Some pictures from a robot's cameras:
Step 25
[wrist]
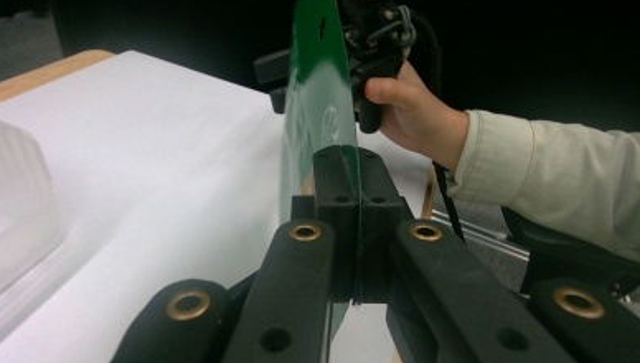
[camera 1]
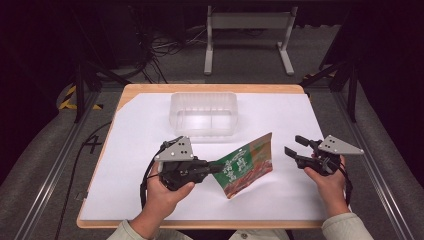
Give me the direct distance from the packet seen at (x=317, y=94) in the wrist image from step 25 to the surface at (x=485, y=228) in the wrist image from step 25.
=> Close to 144.6 cm.
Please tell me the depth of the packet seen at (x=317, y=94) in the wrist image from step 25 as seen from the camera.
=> Approximately 14.9 cm.
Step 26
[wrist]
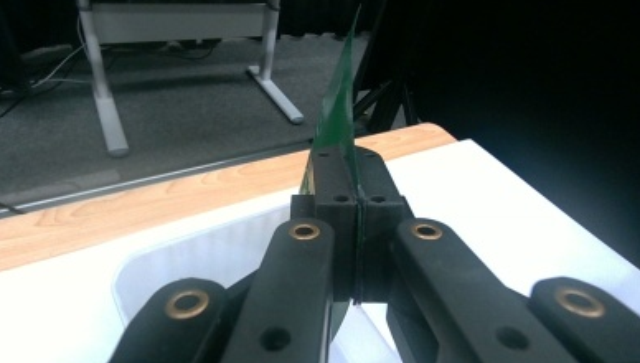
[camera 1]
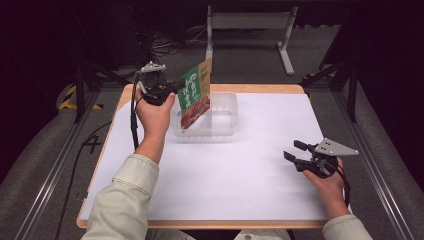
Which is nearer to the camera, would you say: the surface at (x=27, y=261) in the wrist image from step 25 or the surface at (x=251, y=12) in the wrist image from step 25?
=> The surface at (x=27, y=261) in the wrist image from step 25.
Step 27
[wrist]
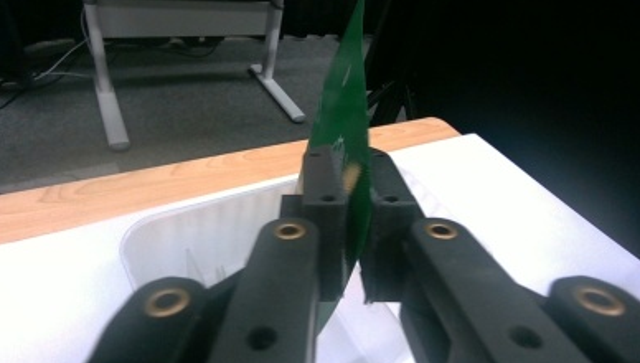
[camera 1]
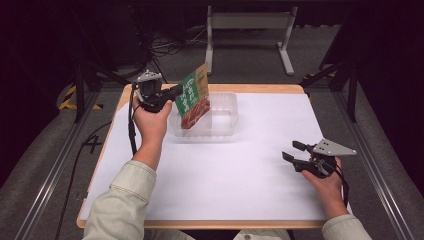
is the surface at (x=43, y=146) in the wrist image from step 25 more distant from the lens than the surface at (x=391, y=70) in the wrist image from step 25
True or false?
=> True
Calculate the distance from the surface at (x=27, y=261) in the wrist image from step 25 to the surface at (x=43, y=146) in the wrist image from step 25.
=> Best guess: 16.8 cm.
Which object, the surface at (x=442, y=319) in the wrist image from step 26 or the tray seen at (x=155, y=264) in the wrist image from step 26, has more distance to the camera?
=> The tray seen at (x=155, y=264) in the wrist image from step 26, by depth.
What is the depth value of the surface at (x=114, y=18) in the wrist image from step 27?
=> Roughly 136.1 cm from the viewpoint.
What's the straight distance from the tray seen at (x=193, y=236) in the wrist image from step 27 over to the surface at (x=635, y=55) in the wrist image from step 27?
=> roughly 102.6 cm
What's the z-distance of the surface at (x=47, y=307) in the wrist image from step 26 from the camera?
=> Looks like 27.2 cm.
